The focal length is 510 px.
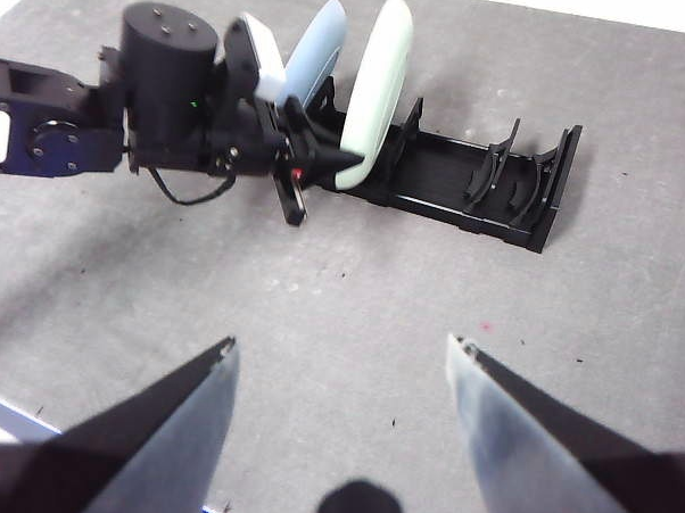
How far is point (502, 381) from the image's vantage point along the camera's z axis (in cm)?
10.4

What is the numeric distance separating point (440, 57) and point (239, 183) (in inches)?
13.34

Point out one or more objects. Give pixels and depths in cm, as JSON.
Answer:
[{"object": "rack", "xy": [479, 201], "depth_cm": 56.2}, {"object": "blue plate", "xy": [319, 47], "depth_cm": 47.7}]

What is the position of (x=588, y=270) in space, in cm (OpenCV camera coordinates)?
(25.6, 1.4, 53.0)

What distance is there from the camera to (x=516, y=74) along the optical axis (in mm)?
689

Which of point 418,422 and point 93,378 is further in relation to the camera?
point 93,378

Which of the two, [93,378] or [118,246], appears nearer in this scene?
[93,378]

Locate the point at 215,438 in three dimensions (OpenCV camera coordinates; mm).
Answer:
(-27, 39, 112)

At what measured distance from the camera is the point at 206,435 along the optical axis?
106 millimetres

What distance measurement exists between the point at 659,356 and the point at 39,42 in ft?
3.148

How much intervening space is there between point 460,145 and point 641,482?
1.907 ft

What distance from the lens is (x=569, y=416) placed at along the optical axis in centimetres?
9.1

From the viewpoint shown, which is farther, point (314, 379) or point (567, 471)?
point (314, 379)

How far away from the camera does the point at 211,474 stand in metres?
0.109

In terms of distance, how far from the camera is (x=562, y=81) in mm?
673

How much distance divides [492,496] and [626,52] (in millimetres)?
752

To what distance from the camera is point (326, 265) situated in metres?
0.567

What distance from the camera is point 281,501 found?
449 mm
